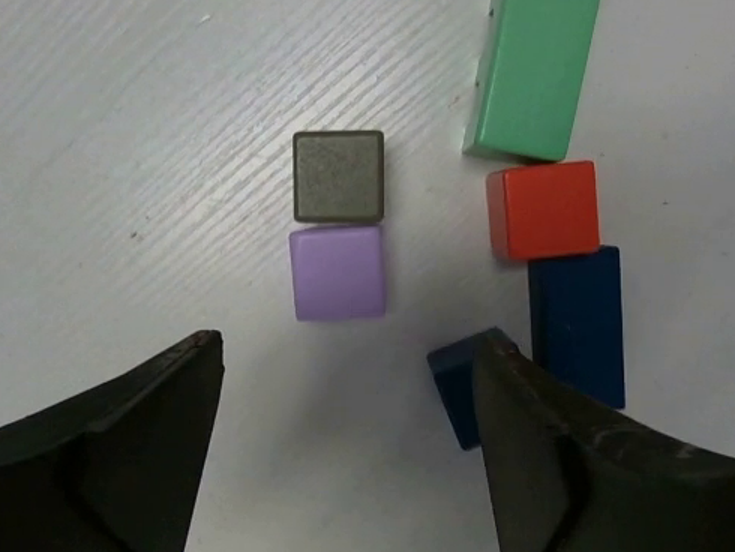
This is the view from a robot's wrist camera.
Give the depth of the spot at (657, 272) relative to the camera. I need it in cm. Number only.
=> 22.1
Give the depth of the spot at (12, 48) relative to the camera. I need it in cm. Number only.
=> 21.4
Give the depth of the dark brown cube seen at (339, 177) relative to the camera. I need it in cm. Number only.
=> 18.9
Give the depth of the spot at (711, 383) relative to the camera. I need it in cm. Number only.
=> 22.5
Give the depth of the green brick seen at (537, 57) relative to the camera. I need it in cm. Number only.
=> 18.4
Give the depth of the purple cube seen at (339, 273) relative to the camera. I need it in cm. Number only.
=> 19.3
